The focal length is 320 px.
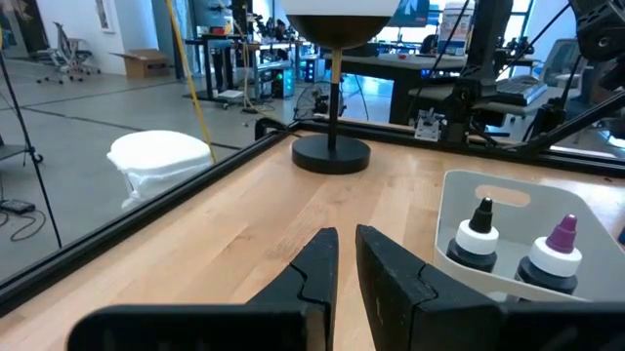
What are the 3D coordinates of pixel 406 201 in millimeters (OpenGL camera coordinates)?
(143, -35, -493)

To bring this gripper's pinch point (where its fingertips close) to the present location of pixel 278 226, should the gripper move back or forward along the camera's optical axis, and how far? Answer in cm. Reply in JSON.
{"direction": "forward", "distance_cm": 30.3}

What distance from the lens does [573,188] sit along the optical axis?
566mm

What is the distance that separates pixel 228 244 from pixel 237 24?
4131 millimetres

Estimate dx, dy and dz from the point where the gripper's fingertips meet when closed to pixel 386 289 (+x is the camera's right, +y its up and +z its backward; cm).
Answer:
(0.7, -0.8, 3.4)

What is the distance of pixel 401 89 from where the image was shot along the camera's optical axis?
3.631ft

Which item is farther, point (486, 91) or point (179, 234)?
point (486, 91)

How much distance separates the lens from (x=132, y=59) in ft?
17.226

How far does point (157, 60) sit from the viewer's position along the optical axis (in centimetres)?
541.7

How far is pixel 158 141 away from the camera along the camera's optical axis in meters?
1.357

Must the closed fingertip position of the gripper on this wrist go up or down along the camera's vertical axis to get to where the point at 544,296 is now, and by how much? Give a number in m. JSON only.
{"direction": "down", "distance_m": 0.062}

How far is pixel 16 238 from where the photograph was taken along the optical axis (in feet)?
5.477

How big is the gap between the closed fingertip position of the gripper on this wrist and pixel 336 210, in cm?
35.0

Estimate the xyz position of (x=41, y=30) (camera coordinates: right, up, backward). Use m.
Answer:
(-4.464, 2.421, -5.115)

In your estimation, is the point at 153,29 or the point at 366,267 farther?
the point at 153,29

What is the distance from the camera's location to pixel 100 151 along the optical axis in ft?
9.007

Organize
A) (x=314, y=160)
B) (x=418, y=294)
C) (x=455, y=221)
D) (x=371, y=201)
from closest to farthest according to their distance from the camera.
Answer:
(x=418, y=294) → (x=455, y=221) → (x=371, y=201) → (x=314, y=160)

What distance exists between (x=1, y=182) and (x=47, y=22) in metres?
4.434

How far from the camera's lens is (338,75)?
1.830ft

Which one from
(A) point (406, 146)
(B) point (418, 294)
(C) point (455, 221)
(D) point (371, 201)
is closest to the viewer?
(B) point (418, 294)

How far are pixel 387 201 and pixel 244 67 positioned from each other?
169.66 inches

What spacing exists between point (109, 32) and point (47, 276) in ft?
20.436

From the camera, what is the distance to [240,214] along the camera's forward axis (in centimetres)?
43.6

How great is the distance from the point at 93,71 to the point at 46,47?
70.4 cm

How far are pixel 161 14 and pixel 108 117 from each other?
270.2 centimetres

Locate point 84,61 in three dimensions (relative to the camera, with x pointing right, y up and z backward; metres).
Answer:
(-3.945, 2.004, -5.354)

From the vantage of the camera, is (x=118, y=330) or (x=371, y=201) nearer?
(x=118, y=330)
